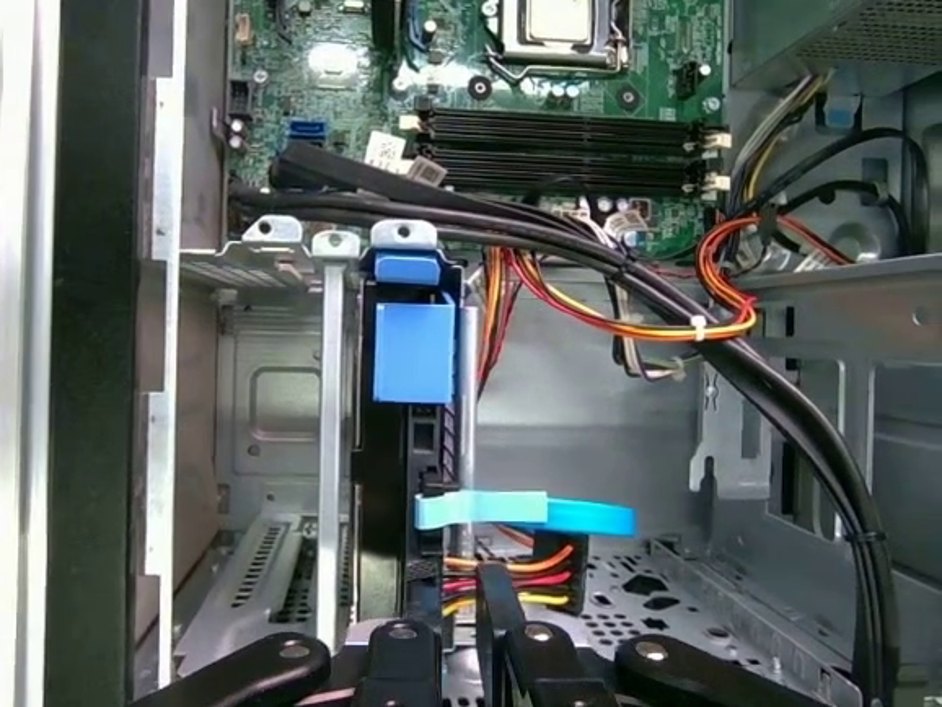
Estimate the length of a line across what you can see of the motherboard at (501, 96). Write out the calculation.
Real size ≈ 24.5 cm
Edges: (228, 96), (722, 96)
Size in the image = 722 - 228 = 494 px
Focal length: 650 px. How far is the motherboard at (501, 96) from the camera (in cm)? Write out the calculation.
Depth = focal length × real size / size in the image = 650 × 24.5 / 494 = 32.2 cm
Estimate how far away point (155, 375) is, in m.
0.156
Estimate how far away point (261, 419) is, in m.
0.319
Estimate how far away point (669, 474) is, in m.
0.340
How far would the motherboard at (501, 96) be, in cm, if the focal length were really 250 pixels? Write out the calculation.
Depth = focal length × real size / size in the image = 250 × 24.5 / 494 = 12.4 cm
